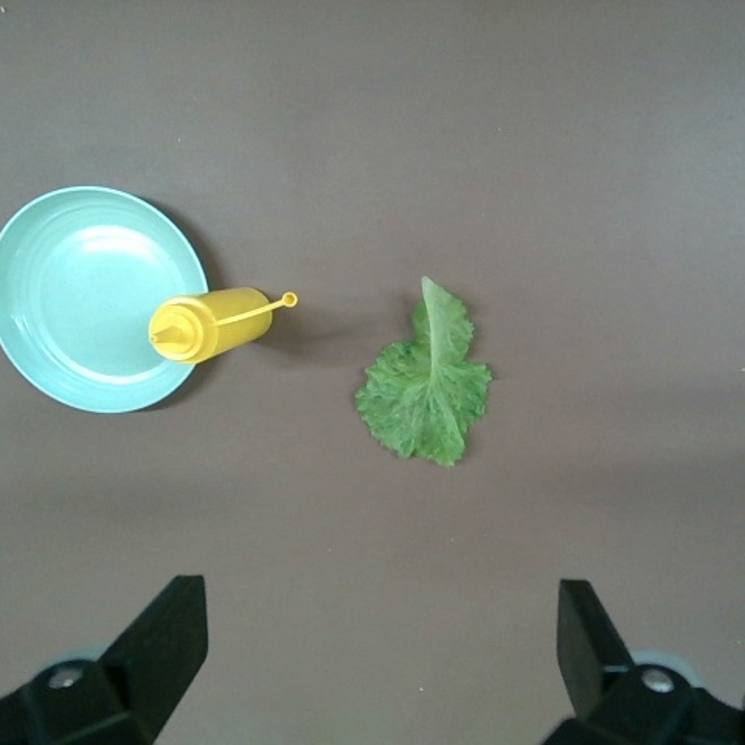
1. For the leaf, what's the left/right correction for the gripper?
Right: 0.9 centimeters
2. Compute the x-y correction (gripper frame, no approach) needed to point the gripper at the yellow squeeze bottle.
Left: 14.2 centimeters, up: 6.4 centimeters
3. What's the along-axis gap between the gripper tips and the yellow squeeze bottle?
About 24.6 centimeters
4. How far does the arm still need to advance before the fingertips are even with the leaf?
About 38.7 centimeters
